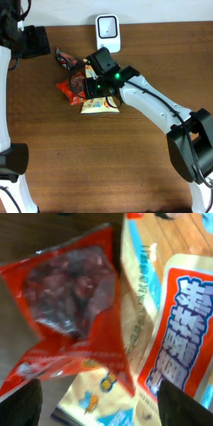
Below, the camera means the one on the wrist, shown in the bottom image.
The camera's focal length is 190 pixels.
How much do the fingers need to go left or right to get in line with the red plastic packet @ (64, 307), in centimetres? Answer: 2.7 centimetres left to line up with the red plastic packet @ (64, 307).
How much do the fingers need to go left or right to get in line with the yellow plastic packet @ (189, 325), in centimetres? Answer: 4.9 centimetres right to line up with the yellow plastic packet @ (189, 325).
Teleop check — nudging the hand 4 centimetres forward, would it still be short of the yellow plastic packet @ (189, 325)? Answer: no
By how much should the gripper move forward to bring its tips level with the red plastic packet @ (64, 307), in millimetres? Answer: I'd say 71 millimetres.
